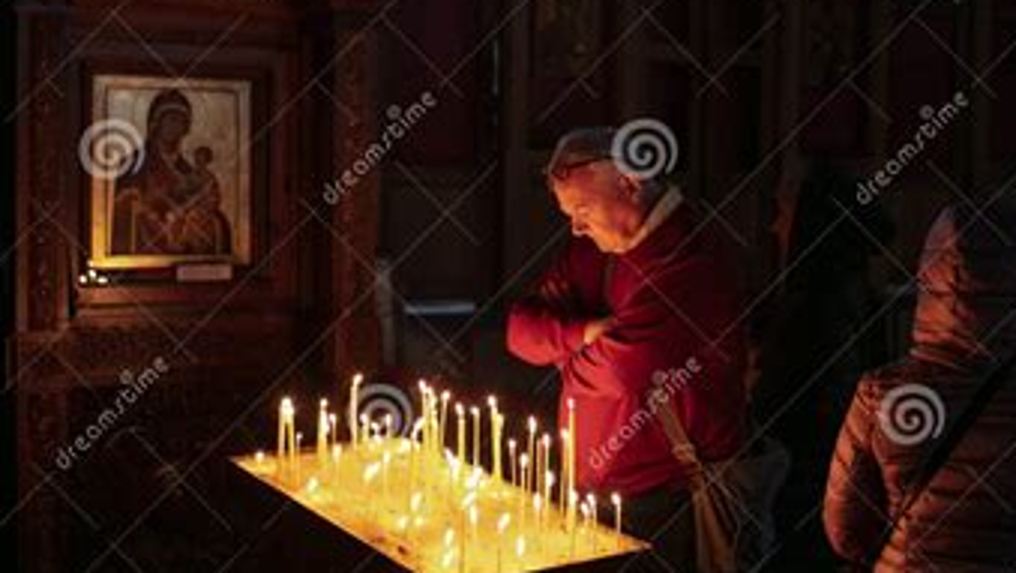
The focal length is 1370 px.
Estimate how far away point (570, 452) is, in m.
4.070
